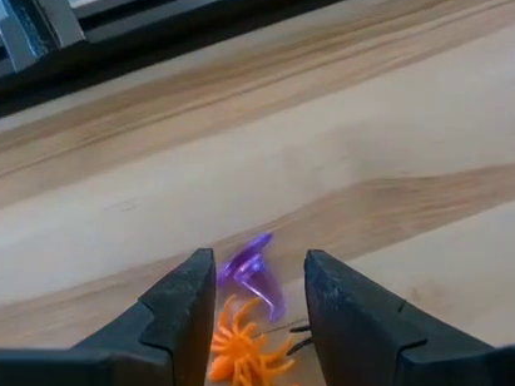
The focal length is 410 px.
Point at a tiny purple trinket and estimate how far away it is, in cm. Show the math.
Position in the image: (244, 270)
Opposite edges: (237, 252), (282, 297)
Size in the image = sqrt((282 - 237)^2 + (297 - 252)^2) = 64 px
Actual size: about 1.9 cm
Distance = focal length * actual size / size in the image = 410 * 1.9 / 64 = 12.2 cm
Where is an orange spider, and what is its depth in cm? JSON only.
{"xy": [239, 364], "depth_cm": 11.5}
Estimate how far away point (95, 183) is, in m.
0.143
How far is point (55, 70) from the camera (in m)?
0.143
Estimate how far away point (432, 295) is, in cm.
12.1
